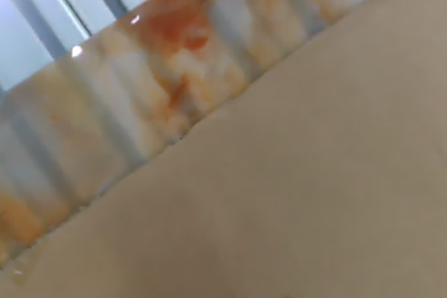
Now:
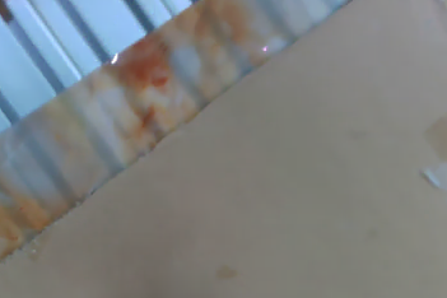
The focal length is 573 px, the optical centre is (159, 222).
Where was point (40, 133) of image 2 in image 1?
[31, 111]
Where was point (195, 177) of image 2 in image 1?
[243, 174]
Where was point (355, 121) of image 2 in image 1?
out of view
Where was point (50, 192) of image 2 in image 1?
[44, 193]
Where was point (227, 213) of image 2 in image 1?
[287, 224]
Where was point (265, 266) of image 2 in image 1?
out of view
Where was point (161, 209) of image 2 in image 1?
[195, 217]
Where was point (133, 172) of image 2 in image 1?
[157, 166]
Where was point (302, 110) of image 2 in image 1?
[393, 82]
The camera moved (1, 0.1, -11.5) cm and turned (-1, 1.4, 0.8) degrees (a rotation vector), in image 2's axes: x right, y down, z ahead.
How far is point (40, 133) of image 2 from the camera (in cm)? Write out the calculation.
Same point in image 1: (31, 111)
Lens distortion: small
Without the rotation = (31, 111) rotated by (1, -1.4, -0.8) degrees = (14, 102)
Parallax in y = 102 - 133 = -31 px
Pixels from centre = 102 - 222 = -120 px
Depth = (focal length * move down - pixels from centre * move ahead) / parallax = (573 * 0.1 - (-120) * (-11.5)) / (-31) = (57.3 - 1380) / (-31) = -1322.7 / (-31) = 42.7 cm
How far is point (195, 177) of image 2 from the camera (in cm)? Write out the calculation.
Same point in image 1: (243, 174)
Lens distortion: small
Without the rotation = (243, 174) rotated by (1, -1.4, -0.8) degrees = (228, 163)
Parallax in x = 228 - 195 = 33 px
Pixels from centre = 228 - 159 = 69 px
Depth = (focal length * move right - pixels from centre * move ahead) / parallax = (573 * 1 - 69 * (-11.5)) / 33 = (573 - (-793.5)) / 33 = 1366.5 / 33 = 41.4 cm
